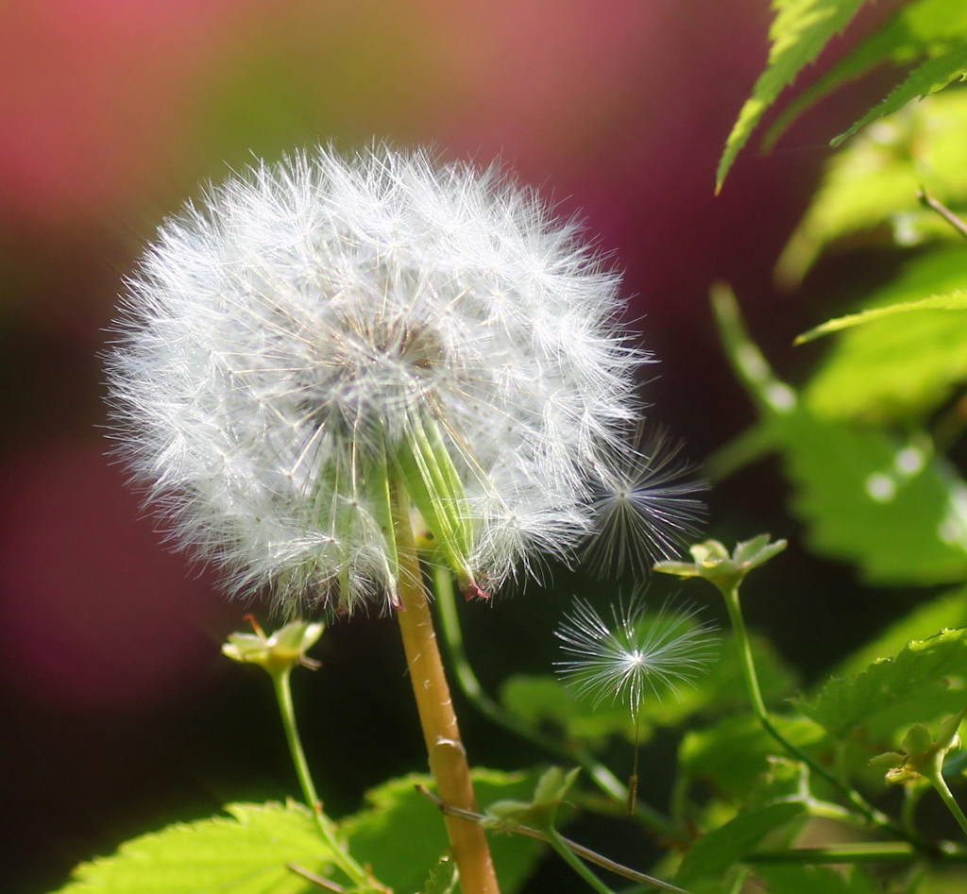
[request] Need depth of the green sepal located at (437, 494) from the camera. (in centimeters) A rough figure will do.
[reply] About 10 centimeters.
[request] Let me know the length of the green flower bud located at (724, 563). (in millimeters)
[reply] About 11 millimeters.
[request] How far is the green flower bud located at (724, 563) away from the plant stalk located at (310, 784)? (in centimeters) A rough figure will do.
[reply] About 4 centimeters.
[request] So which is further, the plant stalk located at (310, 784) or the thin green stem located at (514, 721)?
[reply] The thin green stem.
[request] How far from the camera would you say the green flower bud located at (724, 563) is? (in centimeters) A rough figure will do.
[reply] About 11 centimeters.
